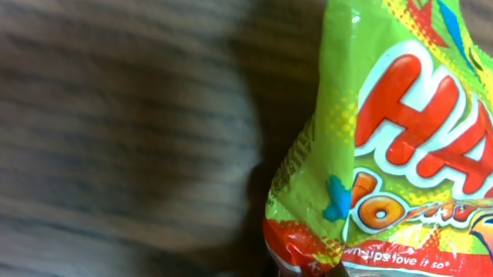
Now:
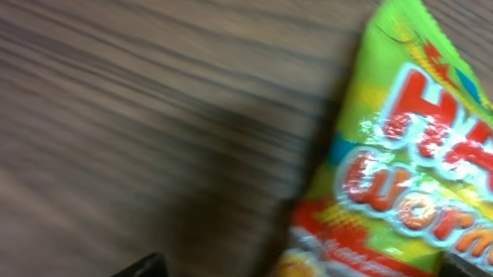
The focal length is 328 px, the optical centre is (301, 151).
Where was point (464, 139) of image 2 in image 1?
moved
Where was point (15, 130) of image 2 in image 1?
out of view
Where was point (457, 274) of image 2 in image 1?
on the gripper
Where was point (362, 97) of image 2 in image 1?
moved
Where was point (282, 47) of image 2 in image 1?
out of view
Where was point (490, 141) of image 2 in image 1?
moved
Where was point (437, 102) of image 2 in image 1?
moved
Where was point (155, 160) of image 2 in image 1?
out of view
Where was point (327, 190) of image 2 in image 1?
moved
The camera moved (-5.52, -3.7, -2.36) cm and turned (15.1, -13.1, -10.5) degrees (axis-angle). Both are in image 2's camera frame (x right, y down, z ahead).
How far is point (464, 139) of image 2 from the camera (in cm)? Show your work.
Match in image 1: it moved, so can't triangulate
Depth by eye ≈ 8.9 cm
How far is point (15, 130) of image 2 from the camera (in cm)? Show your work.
Match in image 1: out of view, so can't triangulate
Depth by eye ≈ 11.5 cm
